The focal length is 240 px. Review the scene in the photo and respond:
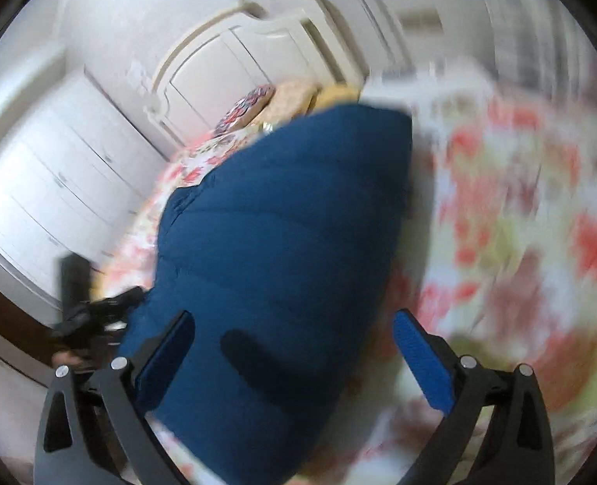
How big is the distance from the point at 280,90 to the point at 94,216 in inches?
73.62

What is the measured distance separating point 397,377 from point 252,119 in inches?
40.43

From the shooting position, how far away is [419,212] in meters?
0.21

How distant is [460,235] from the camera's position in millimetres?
172

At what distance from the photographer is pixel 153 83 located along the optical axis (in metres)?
1.19

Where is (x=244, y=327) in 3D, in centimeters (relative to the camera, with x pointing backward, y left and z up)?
(-12.0, 2.8, -4.5)

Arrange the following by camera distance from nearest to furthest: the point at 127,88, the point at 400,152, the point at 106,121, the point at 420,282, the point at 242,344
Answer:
the point at 242,344 → the point at 420,282 → the point at 400,152 → the point at 127,88 → the point at 106,121

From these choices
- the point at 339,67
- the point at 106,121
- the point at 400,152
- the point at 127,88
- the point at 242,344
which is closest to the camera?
the point at 242,344

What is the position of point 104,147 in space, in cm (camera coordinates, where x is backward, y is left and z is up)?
(-154.3, 176.5, 88.1)

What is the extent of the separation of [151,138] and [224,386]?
2.46 m

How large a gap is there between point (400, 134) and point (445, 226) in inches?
3.86

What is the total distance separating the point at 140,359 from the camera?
64 millimetres

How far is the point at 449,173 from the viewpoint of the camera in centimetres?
21.3

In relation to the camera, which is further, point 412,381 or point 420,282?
point 420,282

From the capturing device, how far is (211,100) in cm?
125.7

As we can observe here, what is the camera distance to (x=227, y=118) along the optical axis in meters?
0.95

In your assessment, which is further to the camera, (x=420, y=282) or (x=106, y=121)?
(x=106, y=121)

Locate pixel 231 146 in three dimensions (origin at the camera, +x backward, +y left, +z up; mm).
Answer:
(-509, 152, 222)

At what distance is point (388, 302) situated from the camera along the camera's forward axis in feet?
0.58

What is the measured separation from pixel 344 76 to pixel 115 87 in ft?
6.40

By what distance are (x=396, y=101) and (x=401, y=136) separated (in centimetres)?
60.5

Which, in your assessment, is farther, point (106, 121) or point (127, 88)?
point (106, 121)

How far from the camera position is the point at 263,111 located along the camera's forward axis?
90.2 cm
